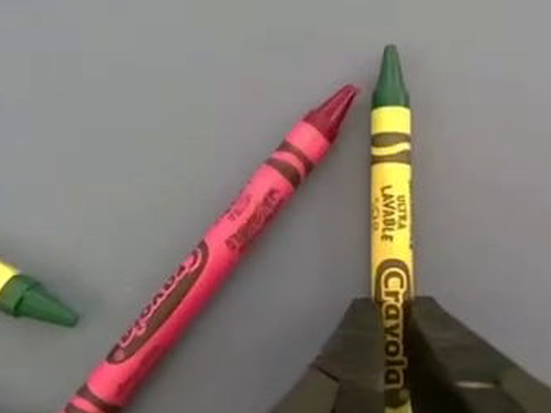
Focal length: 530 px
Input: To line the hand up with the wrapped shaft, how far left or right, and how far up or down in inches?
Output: left 0.0, up 0.3
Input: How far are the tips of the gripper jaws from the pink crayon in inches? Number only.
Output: 1.5
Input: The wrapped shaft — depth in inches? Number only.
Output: 4.1
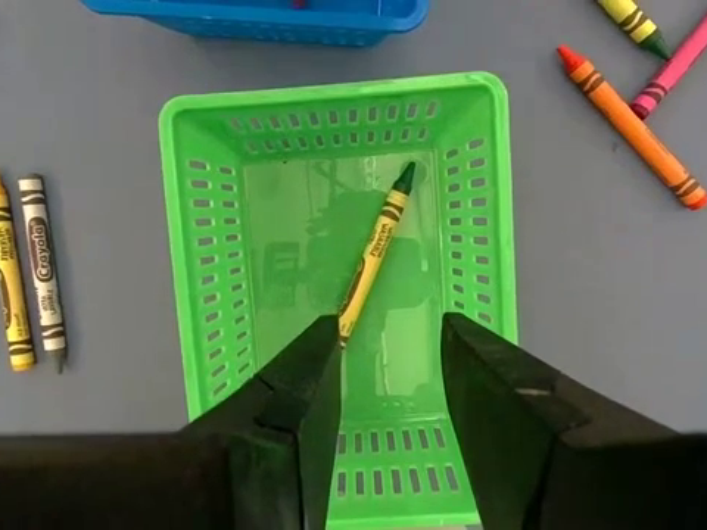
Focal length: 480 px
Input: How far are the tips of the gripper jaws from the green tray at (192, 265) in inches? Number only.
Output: 3.3
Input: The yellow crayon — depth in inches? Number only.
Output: 8.1
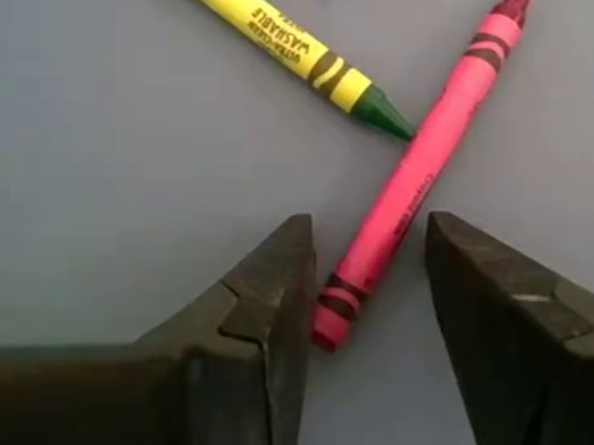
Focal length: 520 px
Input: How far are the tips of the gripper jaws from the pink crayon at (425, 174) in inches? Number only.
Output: 0.7
